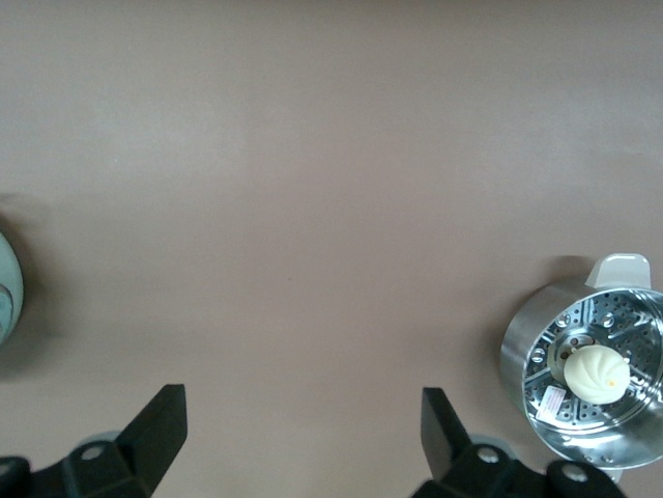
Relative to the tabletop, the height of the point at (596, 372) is 4 centimeters.
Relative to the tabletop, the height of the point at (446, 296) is 0 centimeters.
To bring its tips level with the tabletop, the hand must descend 40 centimeters.
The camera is 55 centimeters above the tabletop.
